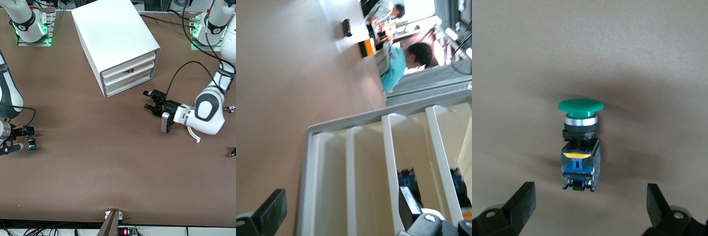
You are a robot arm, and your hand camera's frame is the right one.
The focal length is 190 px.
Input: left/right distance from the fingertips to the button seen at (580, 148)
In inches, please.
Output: Laterally, the button seen at (580, 148) lies away from the gripper tips by 0.4 inches left.
